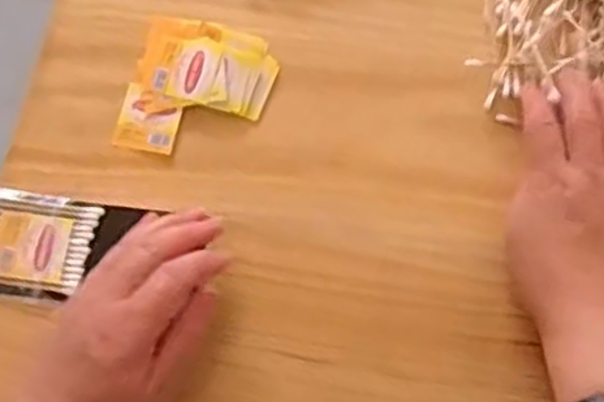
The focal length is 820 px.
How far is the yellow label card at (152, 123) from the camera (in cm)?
53.0
